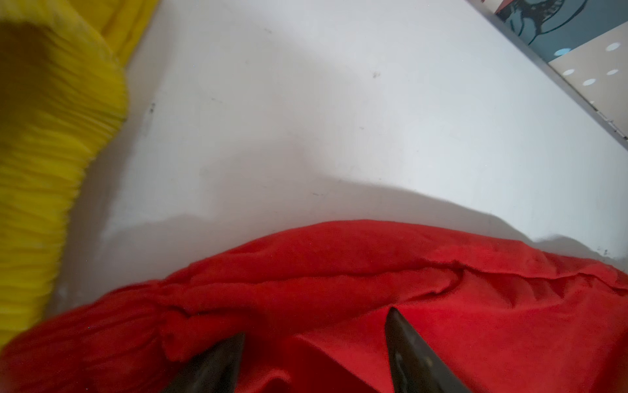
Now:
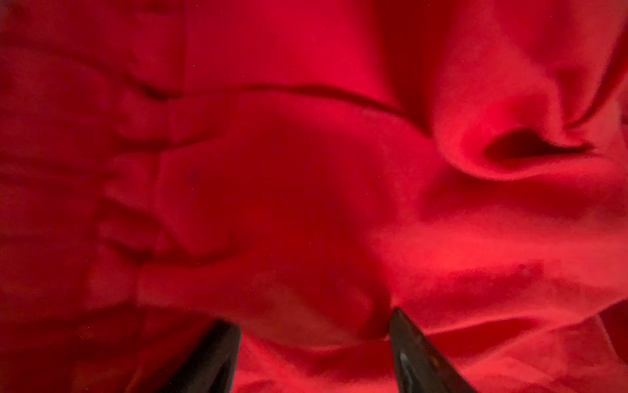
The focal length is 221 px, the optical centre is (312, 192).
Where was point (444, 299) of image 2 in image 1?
out of view
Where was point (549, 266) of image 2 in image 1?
out of view
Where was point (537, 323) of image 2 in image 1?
out of view
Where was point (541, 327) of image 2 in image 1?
out of view
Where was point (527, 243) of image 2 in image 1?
out of view
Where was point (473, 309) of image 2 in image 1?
out of view
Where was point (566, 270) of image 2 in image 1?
out of view
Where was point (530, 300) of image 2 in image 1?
out of view
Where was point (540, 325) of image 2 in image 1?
out of view
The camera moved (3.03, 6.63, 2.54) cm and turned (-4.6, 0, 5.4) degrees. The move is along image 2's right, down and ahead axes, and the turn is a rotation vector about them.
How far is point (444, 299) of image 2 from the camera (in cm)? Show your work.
Same point in image 1: out of view, so can't triangulate
Depth ≈ 10.3 cm
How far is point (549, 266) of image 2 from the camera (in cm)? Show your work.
Same point in image 1: out of view, so can't triangulate
Depth ≈ 10.1 cm
